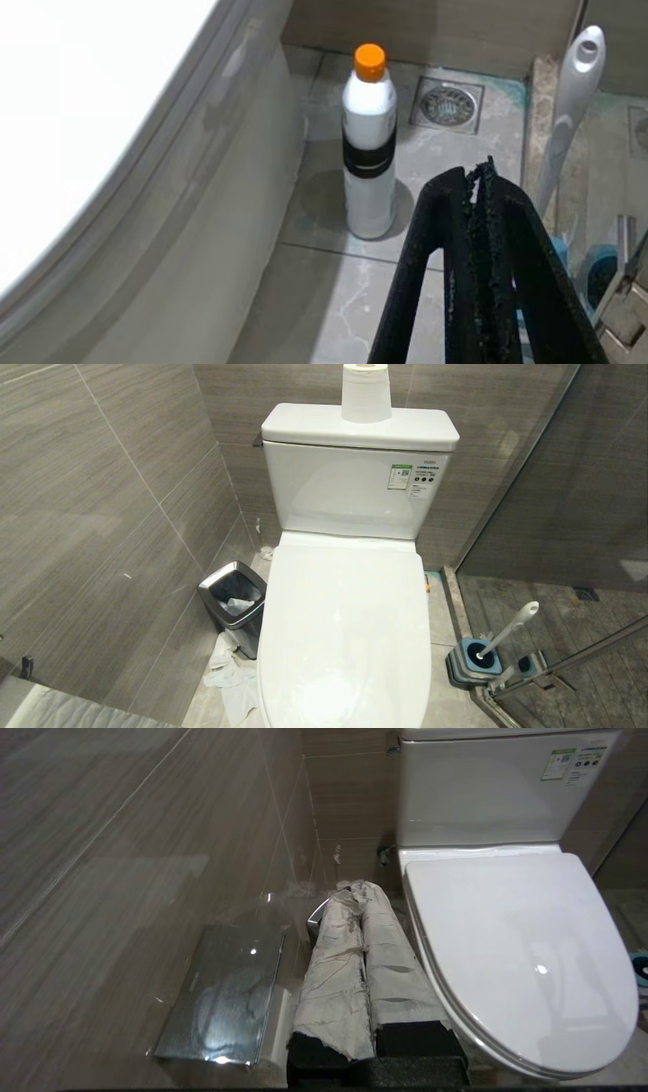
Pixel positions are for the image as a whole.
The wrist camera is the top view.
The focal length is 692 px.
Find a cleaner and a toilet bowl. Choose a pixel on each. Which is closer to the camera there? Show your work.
Cleaner: pixel (368, 145), depth ≈ 74.4 cm
Toilet bowl: pixel (168, 300), depth ≈ 66.2 cm
Compare the depths: 66.2 < 74.4
Answer: toilet bowl
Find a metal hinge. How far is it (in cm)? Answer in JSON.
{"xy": [643, 328], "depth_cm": 50.3}
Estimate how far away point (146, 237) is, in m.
0.458
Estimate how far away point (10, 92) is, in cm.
40.4
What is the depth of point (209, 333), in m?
0.741
